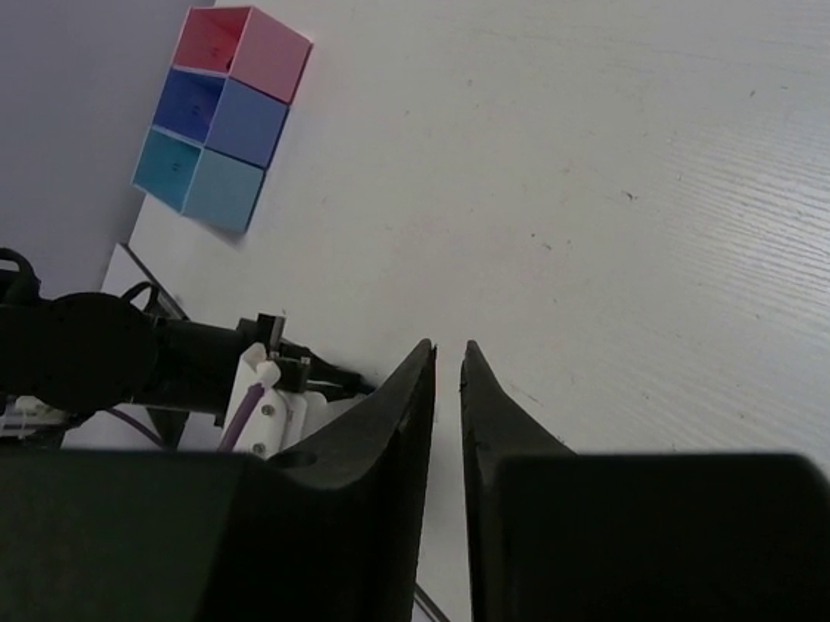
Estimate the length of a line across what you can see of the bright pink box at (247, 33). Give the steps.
Physical size ≈ 7.2 cm
Edge pixels: (233, 77), (256, 9)
Apparent size = sqrt((256 - 233)^2 + (77 - 9)^2) = 72 px
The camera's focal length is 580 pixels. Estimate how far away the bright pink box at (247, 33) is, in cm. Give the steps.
Depth = focal length * physical size / apparent size = 580 * 7.2 / 72 = 58.0 cm
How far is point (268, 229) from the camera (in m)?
0.613
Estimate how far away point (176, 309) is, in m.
0.717
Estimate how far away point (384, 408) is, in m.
0.104
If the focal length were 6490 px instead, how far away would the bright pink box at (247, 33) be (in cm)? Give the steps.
Depth = focal length * physical size / apparent size = 6490 * 7.2 / 72 = 649.0 cm
